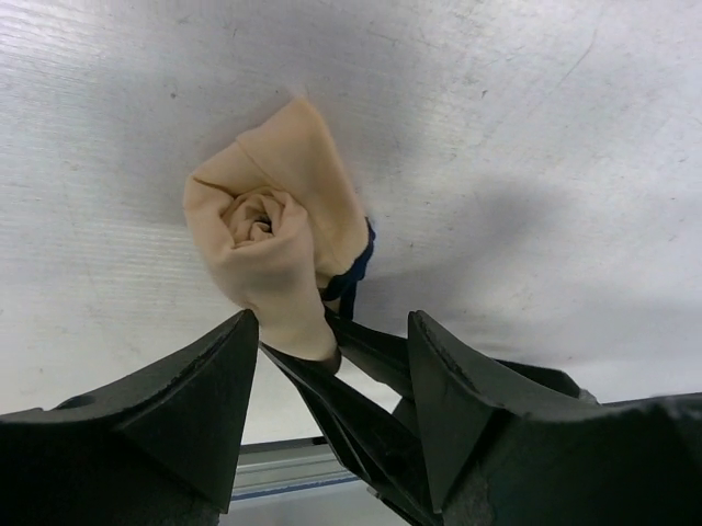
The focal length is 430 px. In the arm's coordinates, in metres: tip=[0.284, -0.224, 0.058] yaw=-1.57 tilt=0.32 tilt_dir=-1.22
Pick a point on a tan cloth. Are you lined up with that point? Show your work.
Tan cloth: pixel (276, 218)
Where the gripper would land: (313, 255)
Offset right in the picture ≈ -0.013 m
Offset up in the picture ≈ 0.026 m
Picture right, in the arm's axes = (cos(yaw), sin(yaw)) = (cos(-1.57), sin(-1.57)) = (0.001, -1.000)
Picture up, in the arm's axes = (-sin(yaw), cos(yaw)) = (1.000, 0.001)
Move = offset right * picture right + offset up * picture up = -0.013 * (0.001, -1.000) + 0.026 * (1.000, 0.001) = (0.026, 0.013) m
Goal = tip + move = (0.284, -0.224) + (0.026, 0.013) = (0.310, -0.211) m
Length of the move = sqrt(0.026^2 + 0.013^2) = 0.029 m
Lined up (within 0.02 m)? 0.029 >= 0.02, so no
